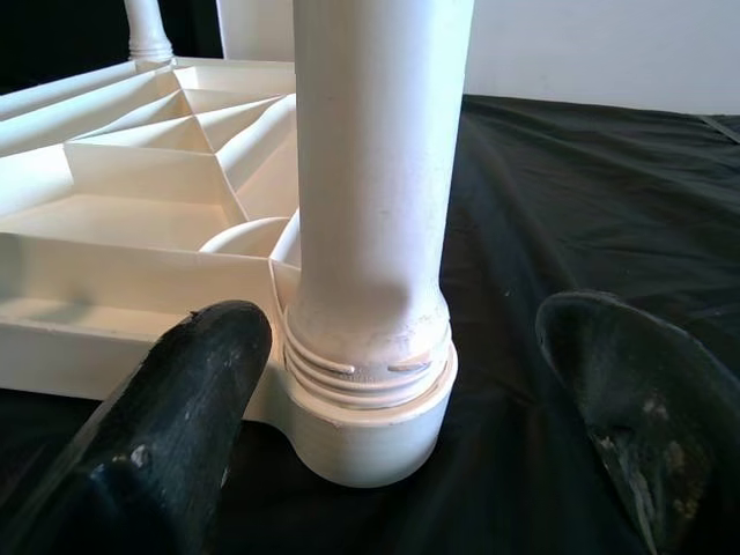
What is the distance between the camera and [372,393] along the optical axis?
123mm

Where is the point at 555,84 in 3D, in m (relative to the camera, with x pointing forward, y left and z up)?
(0.579, -0.231, 0.233)

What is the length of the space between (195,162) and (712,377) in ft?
0.85

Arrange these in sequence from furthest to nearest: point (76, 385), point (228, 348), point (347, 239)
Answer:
point (76, 385), point (347, 239), point (228, 348)

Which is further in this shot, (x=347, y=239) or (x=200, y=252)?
(x=200, y=252)

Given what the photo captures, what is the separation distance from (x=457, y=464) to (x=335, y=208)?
9.1cm

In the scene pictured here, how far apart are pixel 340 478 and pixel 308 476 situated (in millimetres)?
12

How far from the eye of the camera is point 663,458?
0.213ft

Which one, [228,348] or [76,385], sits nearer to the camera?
[228,348]

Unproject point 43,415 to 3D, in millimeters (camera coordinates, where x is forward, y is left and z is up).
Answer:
(152, 107, -47)

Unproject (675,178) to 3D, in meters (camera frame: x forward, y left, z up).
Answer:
(0.386, -0.254, 0.078)

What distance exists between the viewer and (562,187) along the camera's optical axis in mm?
353

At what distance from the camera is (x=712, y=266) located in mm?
259

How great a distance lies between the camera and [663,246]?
0.28 meters

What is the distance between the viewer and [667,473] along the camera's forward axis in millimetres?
64

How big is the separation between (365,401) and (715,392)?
3.15 inches

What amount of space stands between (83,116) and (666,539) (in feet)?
1.34

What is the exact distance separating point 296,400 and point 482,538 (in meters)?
0.06

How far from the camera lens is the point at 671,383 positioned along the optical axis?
0.217 feet

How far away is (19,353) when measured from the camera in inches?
5.83

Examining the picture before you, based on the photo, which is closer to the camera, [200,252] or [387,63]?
[387,63]

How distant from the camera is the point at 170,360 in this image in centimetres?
6.9

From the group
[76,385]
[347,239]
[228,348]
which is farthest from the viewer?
[76,385]
